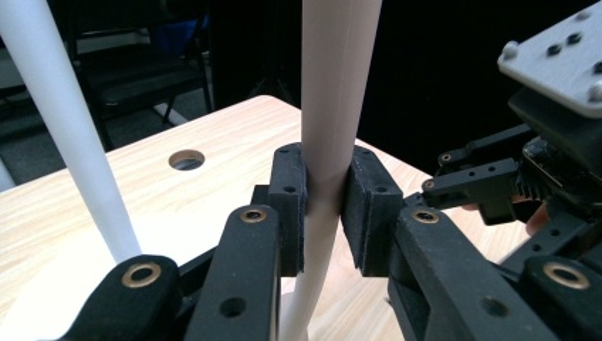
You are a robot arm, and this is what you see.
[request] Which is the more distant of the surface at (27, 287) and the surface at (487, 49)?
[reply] the surface at (487, 49)
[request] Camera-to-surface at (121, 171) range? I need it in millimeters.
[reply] approx. 407 mm
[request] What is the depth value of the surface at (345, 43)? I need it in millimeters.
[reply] approx. 70 mm
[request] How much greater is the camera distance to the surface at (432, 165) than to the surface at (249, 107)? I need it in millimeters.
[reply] approx. 664 mm
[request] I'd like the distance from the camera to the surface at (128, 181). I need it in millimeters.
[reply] approx. 395 mm
